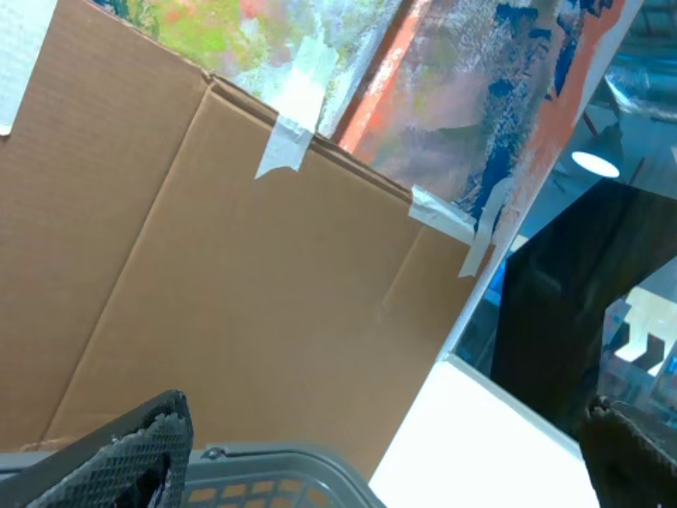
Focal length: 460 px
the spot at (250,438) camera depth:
67.0 cm
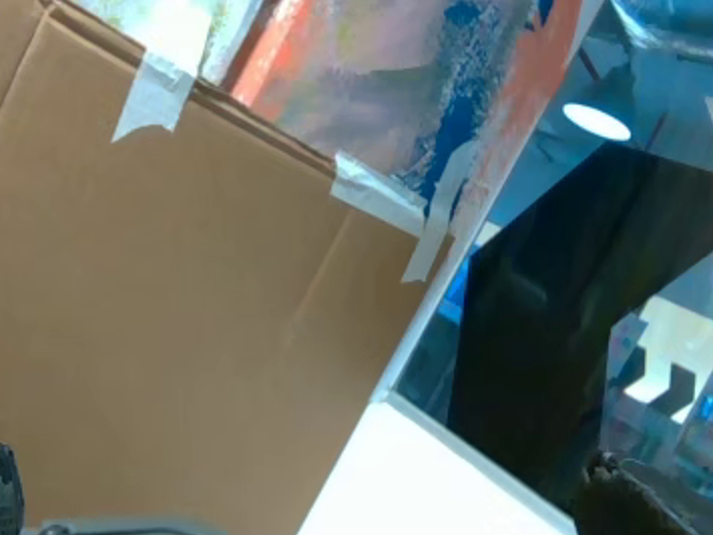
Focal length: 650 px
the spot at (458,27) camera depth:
72.5 cm
